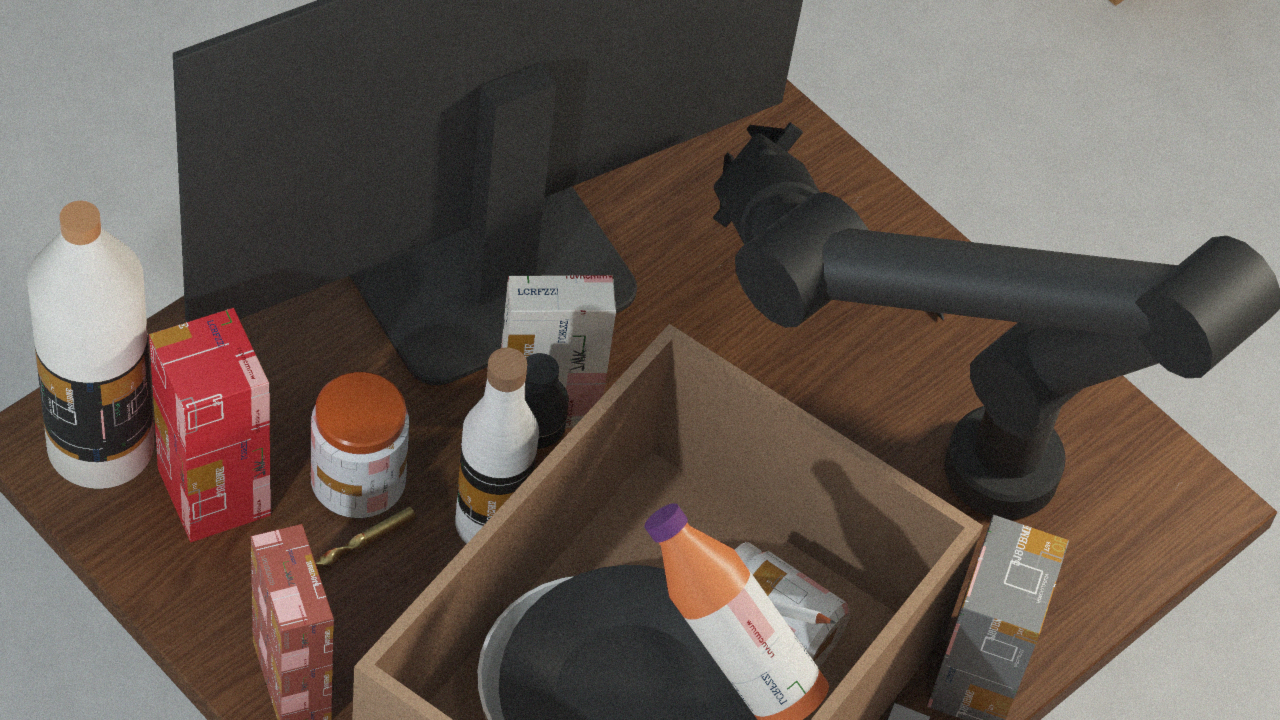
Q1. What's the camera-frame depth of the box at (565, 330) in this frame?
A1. ~2.50 m

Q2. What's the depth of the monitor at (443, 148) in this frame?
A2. ~2.51 m

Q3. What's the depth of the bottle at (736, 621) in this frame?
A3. ~2.30 m

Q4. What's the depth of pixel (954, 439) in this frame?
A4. ~2.61 m

